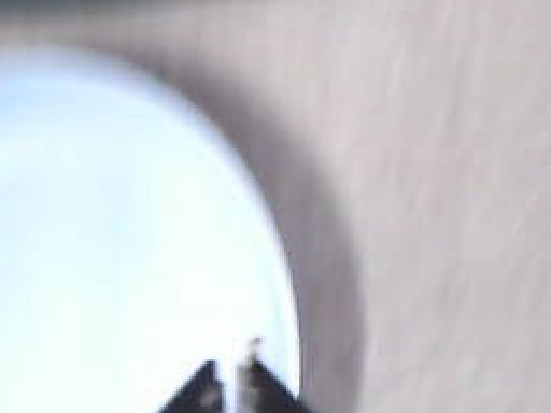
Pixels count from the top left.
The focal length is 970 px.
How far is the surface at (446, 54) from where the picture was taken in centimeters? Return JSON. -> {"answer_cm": 28.0}
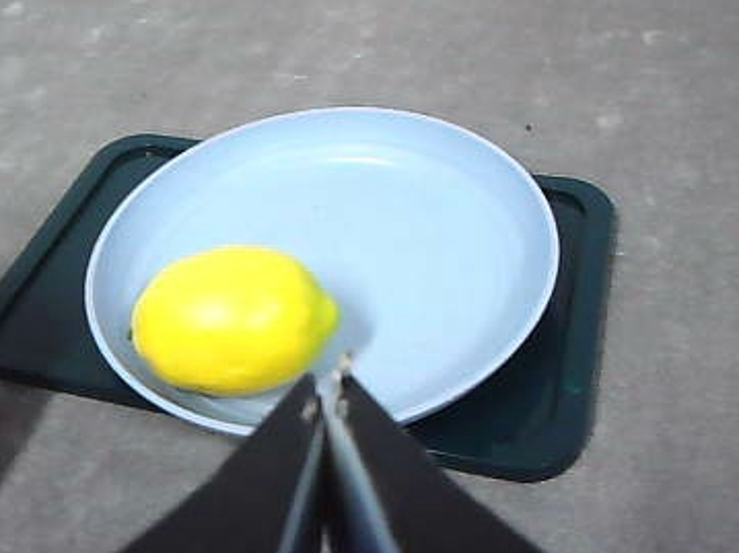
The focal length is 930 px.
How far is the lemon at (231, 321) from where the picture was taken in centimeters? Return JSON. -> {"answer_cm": 33.6}
